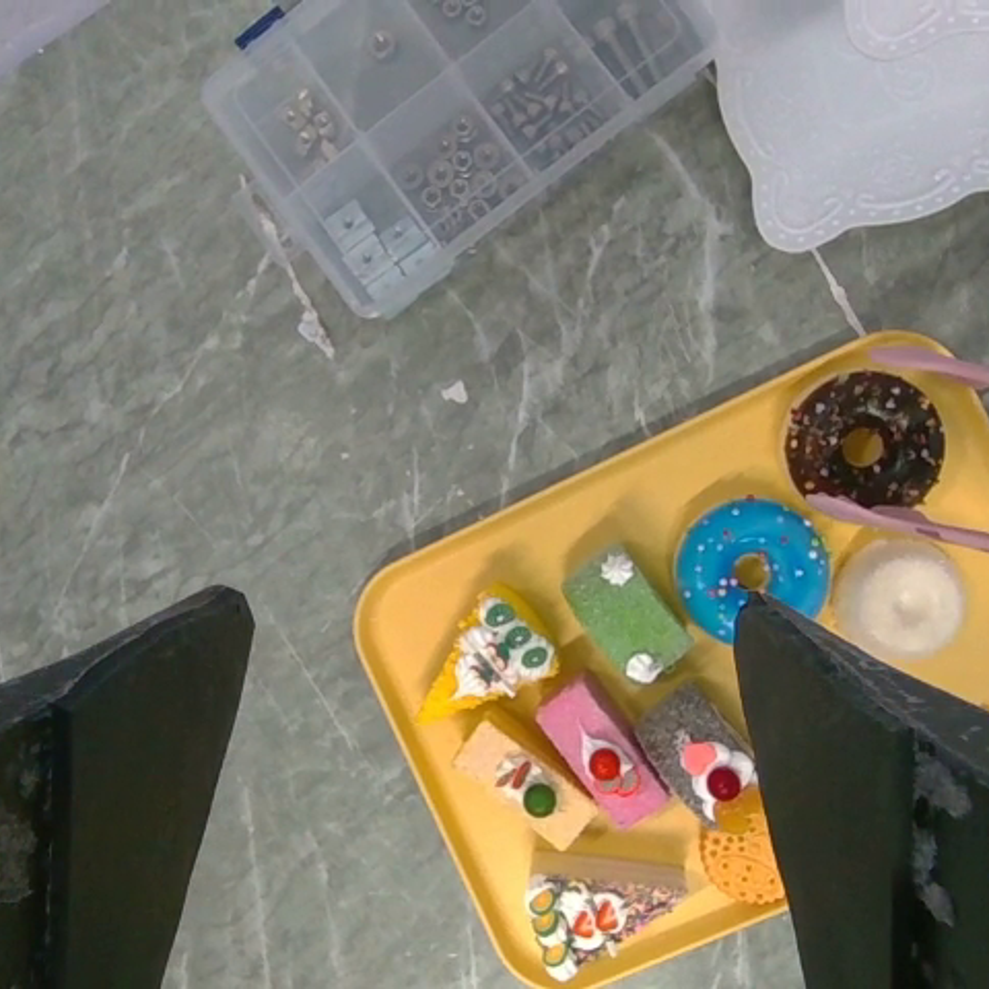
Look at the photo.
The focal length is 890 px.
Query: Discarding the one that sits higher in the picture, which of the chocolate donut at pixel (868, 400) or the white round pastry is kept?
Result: The white round pastry
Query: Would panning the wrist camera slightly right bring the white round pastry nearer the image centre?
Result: Yes
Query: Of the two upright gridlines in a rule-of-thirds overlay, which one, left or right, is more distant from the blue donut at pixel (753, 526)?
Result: Left
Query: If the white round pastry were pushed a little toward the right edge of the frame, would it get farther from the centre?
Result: Yes
